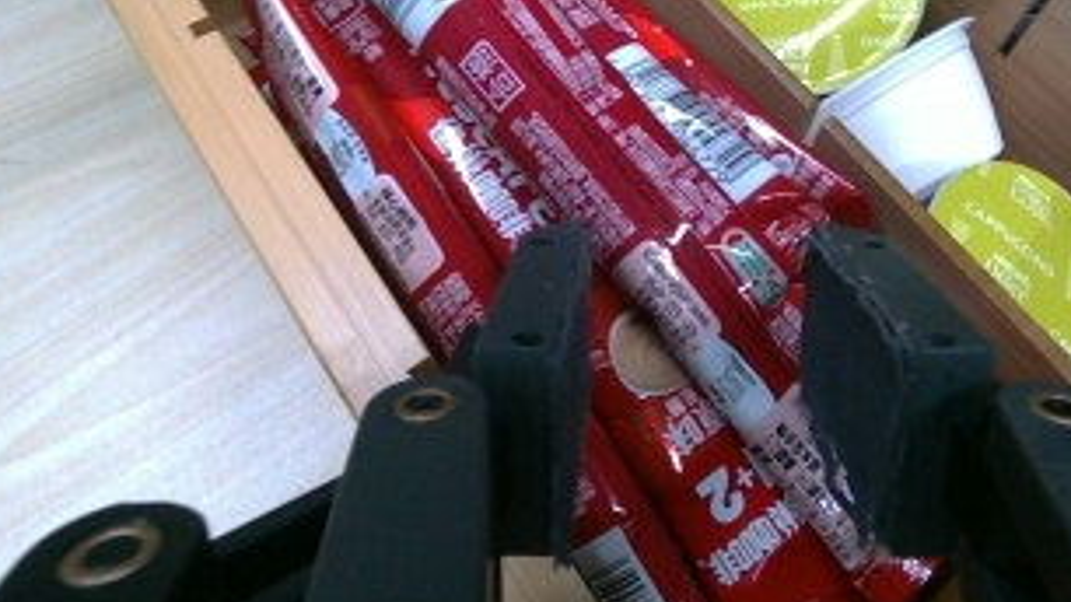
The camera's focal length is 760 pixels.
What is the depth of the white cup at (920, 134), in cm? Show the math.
Real span ≈ 2.5 cm
Endpoints: (881, 67), (944, 176)
Span in the image = sqrt((944 - 881)^2 + (176 - 67)^2) = 126 px
Depth = focal length * real span / span in the image = 760 * 2.5 / 126 = 15.1 cm
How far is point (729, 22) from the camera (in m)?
0.128
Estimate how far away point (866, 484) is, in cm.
7.9
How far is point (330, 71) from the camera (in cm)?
11.5
